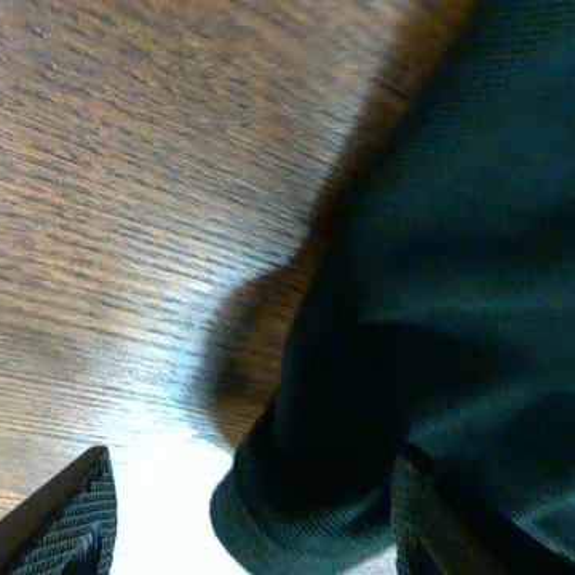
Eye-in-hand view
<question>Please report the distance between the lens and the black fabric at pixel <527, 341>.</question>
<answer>0.105 metres.</answer>
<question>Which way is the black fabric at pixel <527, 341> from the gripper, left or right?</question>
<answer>Right.</answer>
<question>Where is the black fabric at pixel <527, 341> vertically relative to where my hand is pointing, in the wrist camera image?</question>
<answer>Up 0.016 metres.</answer>
